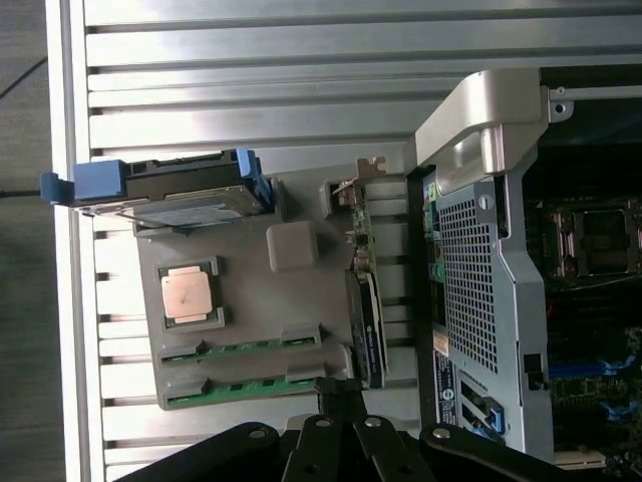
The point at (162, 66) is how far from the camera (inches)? Roughly 15.2 inches.
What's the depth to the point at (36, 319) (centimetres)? Close to 122.2 centimetres.
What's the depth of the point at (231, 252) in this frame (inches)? That's 14.6 inches.
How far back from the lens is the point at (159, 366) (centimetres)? It's roughly 34.3 centimetres from the lens.
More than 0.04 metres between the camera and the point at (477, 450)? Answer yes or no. yes
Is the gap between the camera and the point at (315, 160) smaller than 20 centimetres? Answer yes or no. no
